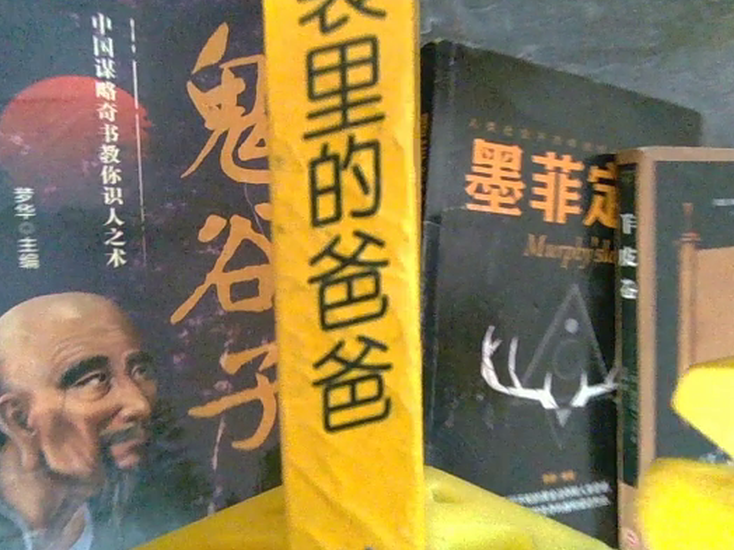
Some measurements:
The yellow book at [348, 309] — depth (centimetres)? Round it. 5 cm.
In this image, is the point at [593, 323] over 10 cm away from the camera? yes
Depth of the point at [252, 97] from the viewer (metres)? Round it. It's roughly 0.16 m from the lens.
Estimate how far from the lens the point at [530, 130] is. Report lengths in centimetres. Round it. The point at [530, 130] sits about 22 cm away.
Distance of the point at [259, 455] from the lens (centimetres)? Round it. About 17 cm from the camera.
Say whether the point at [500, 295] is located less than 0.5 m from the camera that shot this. yes
